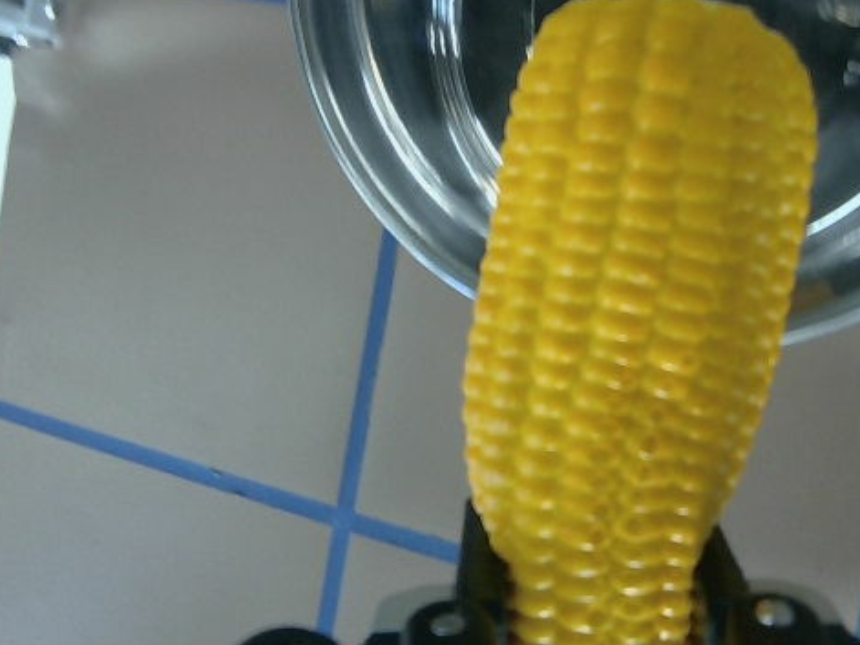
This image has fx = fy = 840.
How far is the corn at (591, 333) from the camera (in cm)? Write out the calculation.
Real span: about 4.5 cm
Endpoints: (476, 313), (774, 366)
Span in the image = sqrt((774 - 476)^2 + (366 - 313)^2) = 303 px
Depth = focal length * real span / span in the image = 840 * 4.5 / 303 = 12.5 cm
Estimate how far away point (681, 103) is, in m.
0.120
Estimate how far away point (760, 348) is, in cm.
12.2
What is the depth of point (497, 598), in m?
0.124
